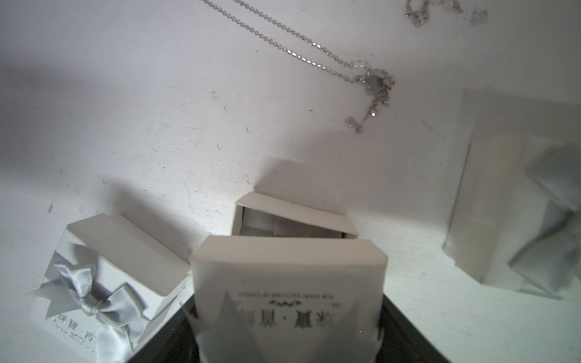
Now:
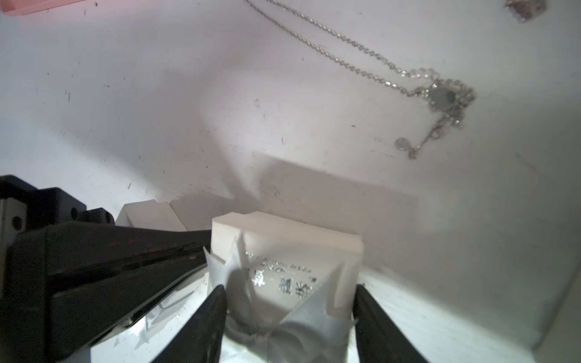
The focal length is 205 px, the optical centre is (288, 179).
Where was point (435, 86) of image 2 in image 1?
[369, 74]
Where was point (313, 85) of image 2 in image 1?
[271, 75]
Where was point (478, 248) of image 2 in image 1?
[408, 190]
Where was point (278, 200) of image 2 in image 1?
[251, 187]
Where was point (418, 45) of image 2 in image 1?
[353, 41]
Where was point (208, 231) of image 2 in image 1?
moved
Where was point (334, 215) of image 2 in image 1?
[305, 189]
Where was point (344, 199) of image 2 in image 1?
[311, 174]
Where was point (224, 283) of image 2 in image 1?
moved
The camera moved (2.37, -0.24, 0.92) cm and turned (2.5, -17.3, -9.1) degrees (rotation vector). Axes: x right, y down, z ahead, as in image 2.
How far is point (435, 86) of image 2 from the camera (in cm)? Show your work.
Match in image 1: (369, 74)
Lens distortion: small, but non-square pixels can throw off triangulation
Depth by eye: about 10.1 cm
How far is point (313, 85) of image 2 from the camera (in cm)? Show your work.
Match in image 1: (271, 75)
Lens distortion: small, but non-square pixels can throw off triangulation
Depth by eye: about 12.5 cm
